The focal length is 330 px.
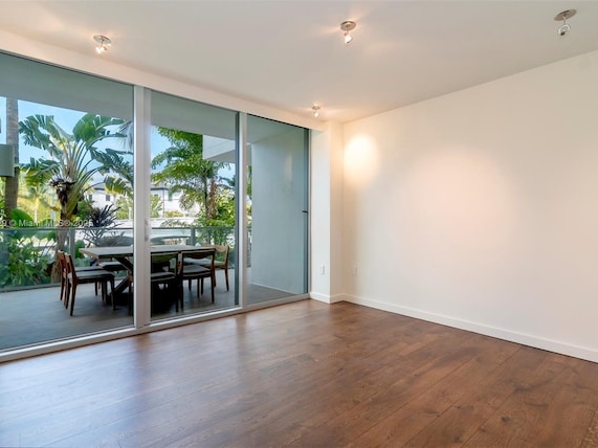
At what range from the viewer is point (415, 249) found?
4.06 m

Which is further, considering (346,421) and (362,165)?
(362,165)

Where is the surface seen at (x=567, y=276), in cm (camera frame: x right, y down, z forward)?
(238, 47, 295)

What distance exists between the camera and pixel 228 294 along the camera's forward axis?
418 cm

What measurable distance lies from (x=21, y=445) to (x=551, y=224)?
414 cm

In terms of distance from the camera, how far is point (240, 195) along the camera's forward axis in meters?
4.14

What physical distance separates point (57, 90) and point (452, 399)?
4.05 metres

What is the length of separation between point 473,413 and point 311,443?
1.05 m

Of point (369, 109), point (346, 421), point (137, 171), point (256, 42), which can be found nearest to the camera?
point (346, 421)

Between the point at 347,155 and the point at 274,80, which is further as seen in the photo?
the point at 347,155

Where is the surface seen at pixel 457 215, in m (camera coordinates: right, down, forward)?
(1.77, -0.10, 3.69)

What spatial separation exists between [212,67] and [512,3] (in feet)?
8.03

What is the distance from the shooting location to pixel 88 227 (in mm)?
3103

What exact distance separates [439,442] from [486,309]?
2.11 metres

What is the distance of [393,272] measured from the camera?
430cm

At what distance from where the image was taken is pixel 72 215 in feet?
9.93

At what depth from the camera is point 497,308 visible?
3.38 meters

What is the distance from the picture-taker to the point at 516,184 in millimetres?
3253

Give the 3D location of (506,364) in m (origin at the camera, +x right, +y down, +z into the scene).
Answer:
(1.72, 1.17, 2.75)

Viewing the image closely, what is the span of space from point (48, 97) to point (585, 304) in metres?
5.03

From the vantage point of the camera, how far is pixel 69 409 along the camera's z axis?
6.50ft

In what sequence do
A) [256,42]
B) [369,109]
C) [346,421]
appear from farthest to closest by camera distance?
[369,109] > [256,42] > [346,421]

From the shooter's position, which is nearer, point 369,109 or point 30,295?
point 30,295
